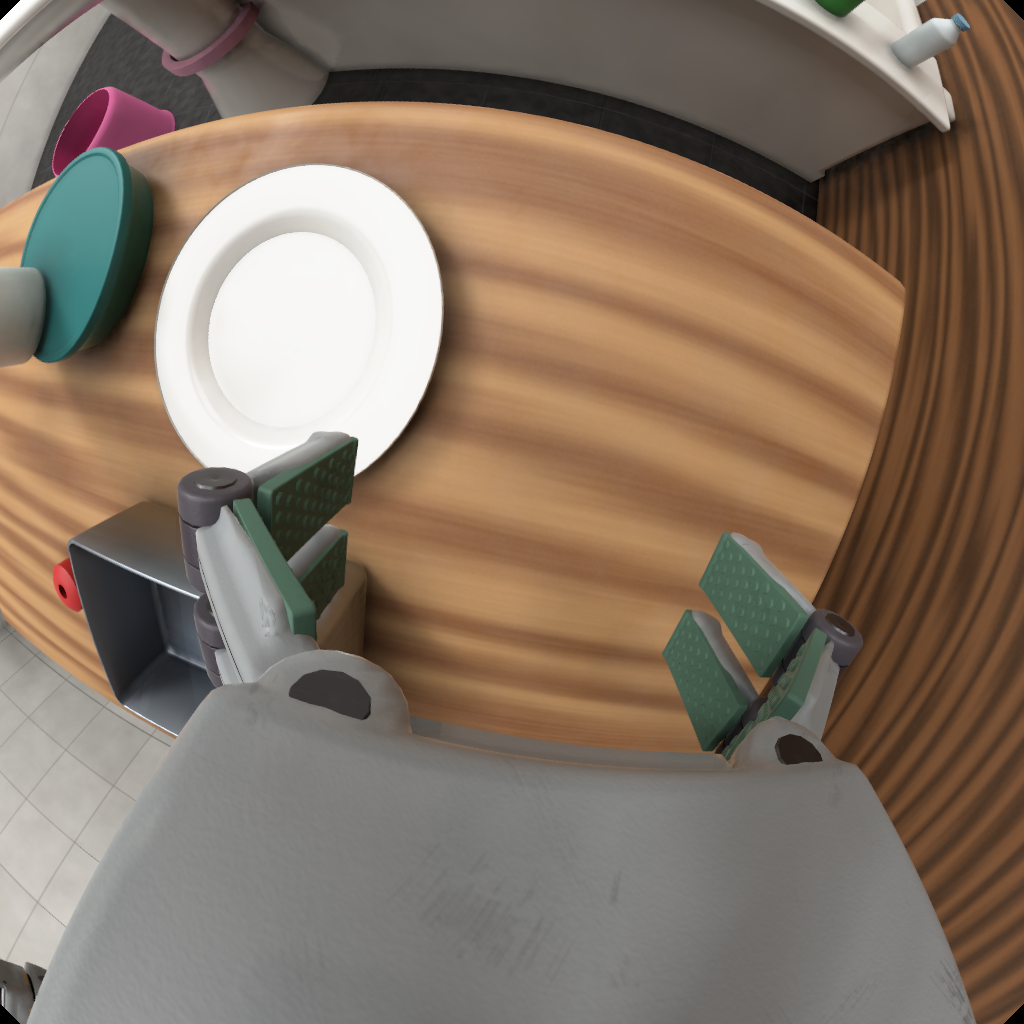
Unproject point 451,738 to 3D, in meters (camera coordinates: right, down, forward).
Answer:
(-0.006, 0.023, 0.040)

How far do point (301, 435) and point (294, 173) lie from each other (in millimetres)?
151

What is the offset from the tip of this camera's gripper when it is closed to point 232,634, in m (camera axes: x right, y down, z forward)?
(-0.041, 0.001, -0.083)

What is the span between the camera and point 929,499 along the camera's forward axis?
469 mm

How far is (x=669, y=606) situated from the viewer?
0.26m

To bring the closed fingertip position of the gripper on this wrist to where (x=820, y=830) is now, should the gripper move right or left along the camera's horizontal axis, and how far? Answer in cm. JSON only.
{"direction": "right", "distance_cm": 2.7}

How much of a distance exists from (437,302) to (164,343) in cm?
17.8

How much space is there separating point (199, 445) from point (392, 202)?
17.7 cm

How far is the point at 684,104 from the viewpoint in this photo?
64.9cm

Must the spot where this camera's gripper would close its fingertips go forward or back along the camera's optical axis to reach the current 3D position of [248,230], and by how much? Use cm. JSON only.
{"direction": "forward", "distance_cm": 4.3}

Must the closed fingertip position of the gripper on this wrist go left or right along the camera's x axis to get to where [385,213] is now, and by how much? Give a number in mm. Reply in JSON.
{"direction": "left", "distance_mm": 68}

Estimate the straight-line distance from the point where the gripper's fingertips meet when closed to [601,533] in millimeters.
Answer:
124

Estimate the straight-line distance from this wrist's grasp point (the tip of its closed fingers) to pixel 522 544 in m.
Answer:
0.12

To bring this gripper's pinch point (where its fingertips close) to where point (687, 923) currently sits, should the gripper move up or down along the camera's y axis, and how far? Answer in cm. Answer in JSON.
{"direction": "down", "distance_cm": 1.6}

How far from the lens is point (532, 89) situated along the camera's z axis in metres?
0.71

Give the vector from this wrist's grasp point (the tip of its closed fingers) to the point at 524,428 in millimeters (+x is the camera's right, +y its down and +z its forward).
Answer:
(1, -59, 95)

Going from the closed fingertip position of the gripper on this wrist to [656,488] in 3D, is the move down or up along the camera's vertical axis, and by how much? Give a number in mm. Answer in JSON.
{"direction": "up", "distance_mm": 28}

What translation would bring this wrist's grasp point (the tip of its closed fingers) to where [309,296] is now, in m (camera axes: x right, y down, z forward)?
(-0.115, -0.132, 0.066)

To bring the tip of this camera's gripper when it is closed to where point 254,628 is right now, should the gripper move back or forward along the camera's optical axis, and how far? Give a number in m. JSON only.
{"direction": "back", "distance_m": 0.082}

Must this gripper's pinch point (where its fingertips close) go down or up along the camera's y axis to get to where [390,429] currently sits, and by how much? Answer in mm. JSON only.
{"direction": "up", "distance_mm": 56}
